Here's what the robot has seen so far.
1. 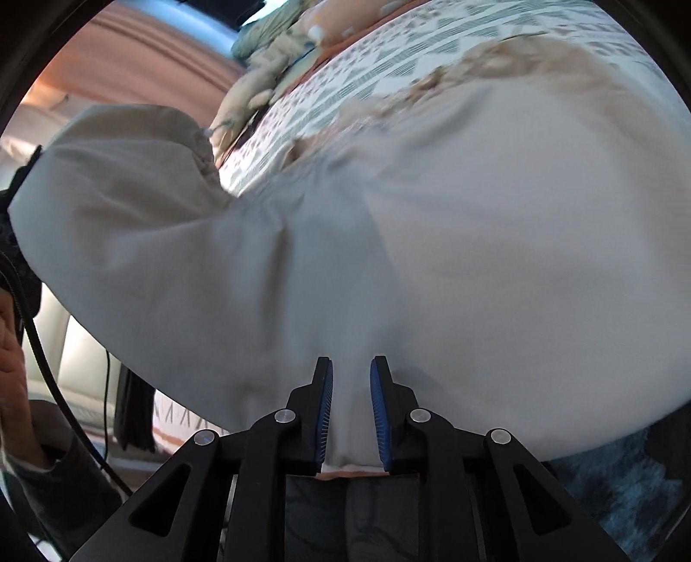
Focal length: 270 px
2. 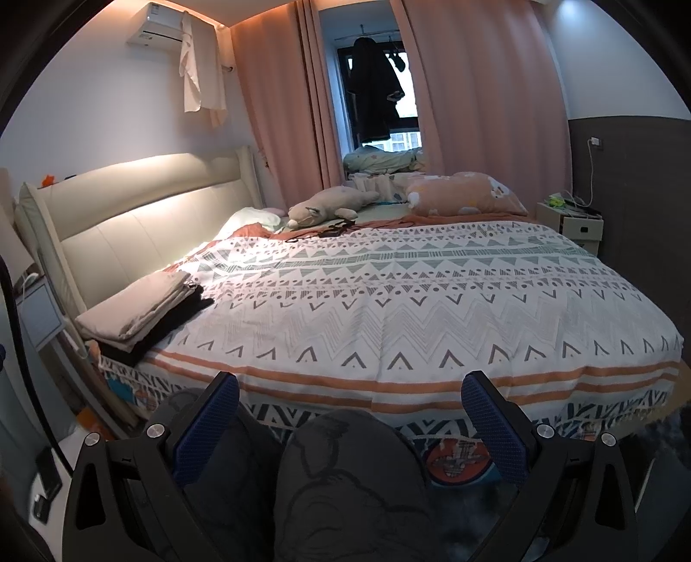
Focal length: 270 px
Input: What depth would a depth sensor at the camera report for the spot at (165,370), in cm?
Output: 46.4
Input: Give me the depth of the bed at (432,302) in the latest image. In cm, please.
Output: 55.3
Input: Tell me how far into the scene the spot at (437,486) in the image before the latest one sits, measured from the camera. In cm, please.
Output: 4.9
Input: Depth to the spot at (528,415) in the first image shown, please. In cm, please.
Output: 9.8
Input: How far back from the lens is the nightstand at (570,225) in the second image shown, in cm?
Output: 125.0
